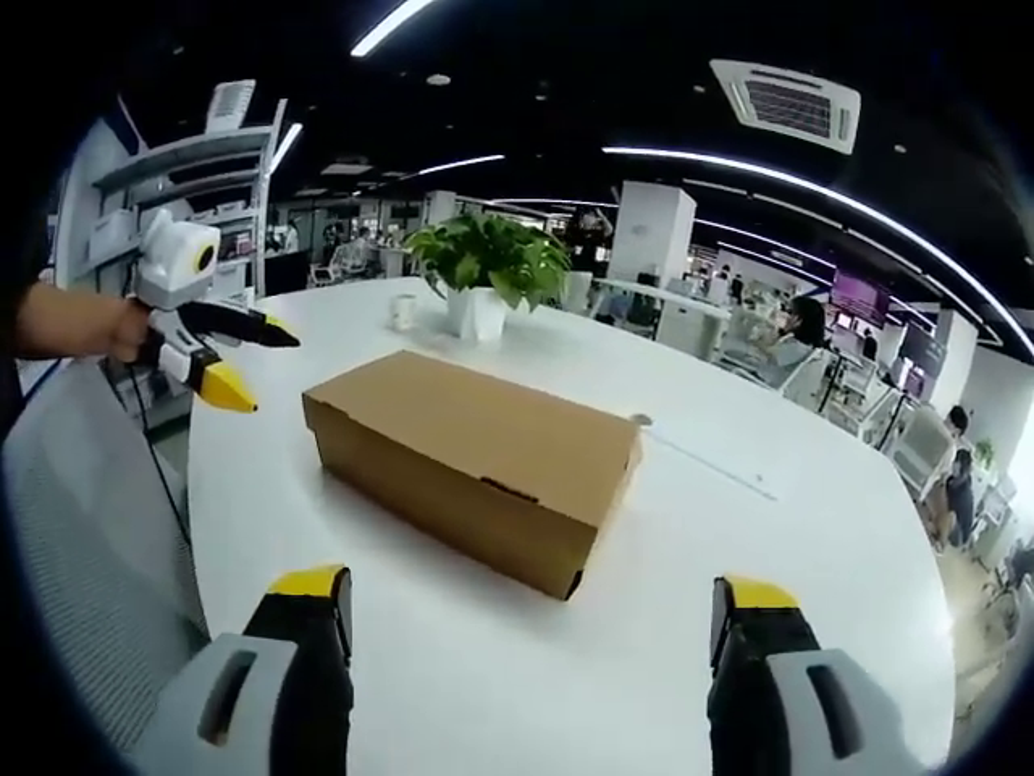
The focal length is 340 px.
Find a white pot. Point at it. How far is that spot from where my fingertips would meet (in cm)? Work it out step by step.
Where the fingertips would meet: at (559, 556), depth ≈ 12.8 cm
White pot: at (475, 307), depth ≈ 72.9 cm
Ahead = object depth − fingertip depth = 72.9 − 12.8 = 60.1 cm
Right of the fingertips ≈ -13.4 cm
Down from the fingertips ≈ -30.1 cm
Straight-line distance = √(ahead² + right² + down²) = √(60.1² + (-13.4)² + (-30.1)²) = 68.5 cm
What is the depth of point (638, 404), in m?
0.58
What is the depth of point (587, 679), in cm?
17.7
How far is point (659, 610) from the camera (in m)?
0.23
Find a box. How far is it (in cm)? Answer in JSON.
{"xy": [511, 472], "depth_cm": 22.2}
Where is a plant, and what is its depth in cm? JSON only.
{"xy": [475, 251], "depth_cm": 65.2}
